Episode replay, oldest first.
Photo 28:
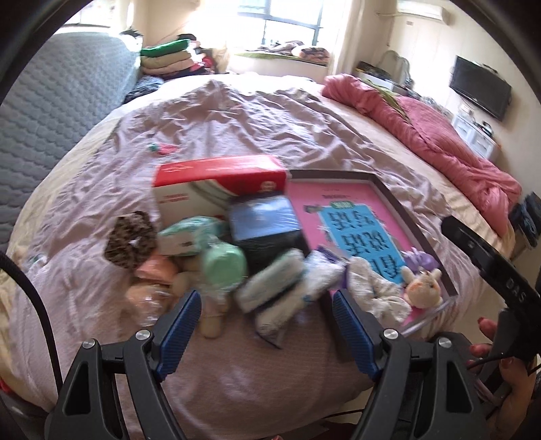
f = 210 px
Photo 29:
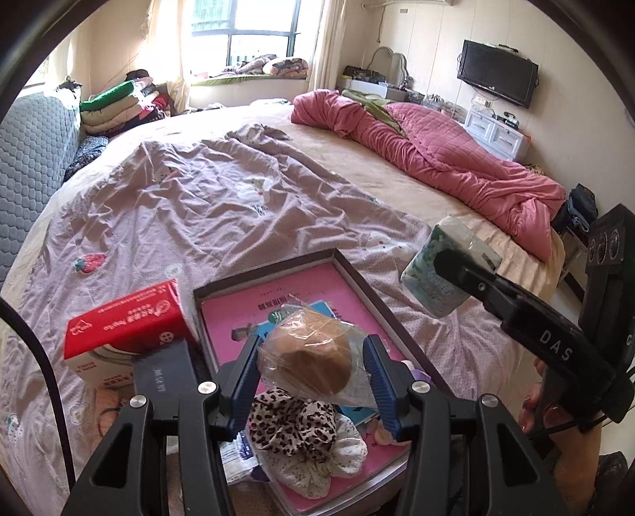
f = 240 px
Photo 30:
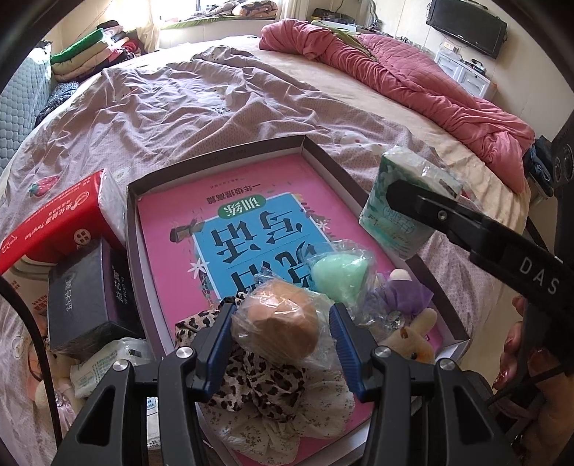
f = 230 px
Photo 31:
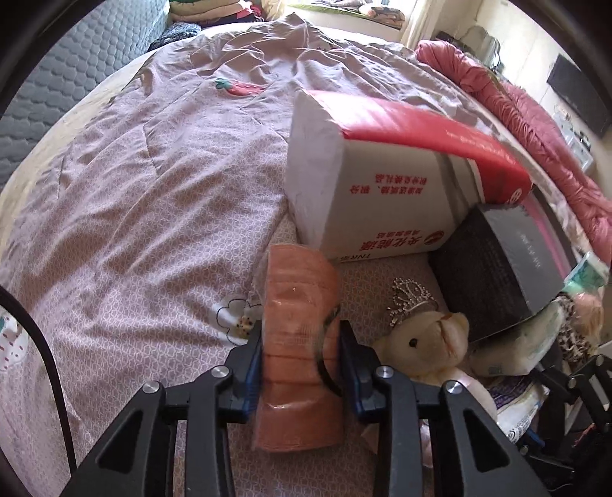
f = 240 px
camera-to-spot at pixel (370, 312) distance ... 12.9 centimeters
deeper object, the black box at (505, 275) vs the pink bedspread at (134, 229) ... the pink bedspread
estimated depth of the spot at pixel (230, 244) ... 13.3 centimeters
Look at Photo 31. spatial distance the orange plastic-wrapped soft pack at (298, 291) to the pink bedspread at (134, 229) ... 11.8 centimeters
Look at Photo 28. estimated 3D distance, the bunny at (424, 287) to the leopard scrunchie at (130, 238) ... 37.1 centimeters
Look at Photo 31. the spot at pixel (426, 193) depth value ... 9.7 centimeters
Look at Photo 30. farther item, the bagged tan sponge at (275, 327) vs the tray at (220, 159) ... the tray
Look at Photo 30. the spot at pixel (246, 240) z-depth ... 20.6 centimeters
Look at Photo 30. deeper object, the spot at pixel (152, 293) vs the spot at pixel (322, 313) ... the spot at pixel (152, 293)
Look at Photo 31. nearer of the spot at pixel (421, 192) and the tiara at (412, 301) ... the spot at pixel (421, 192)
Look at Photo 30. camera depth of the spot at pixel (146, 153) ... 27.9 centimeters
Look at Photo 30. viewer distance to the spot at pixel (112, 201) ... 15.3 centimeters
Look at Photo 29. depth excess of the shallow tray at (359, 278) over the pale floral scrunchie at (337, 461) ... 16.4 centimeters
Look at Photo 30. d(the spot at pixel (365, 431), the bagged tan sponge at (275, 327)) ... 12.4 centimeters
